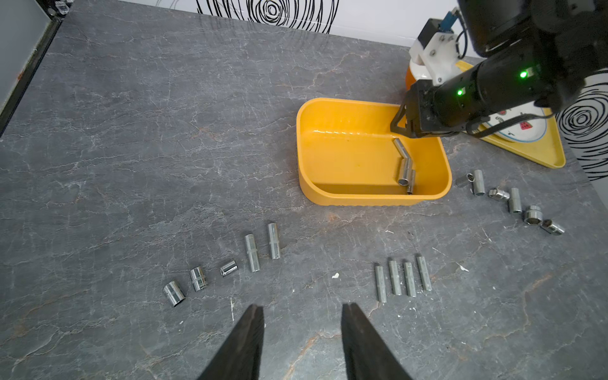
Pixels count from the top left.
> If the robot clears objects from left to right in the image, which does it pick first, the thick socket seen at (273,228) or the slim steel socket seen at (393,269)?
the thick socket
> In the camera view, which side of the thick socket seen at (273,228), right or left, faces away from the gripper?
left
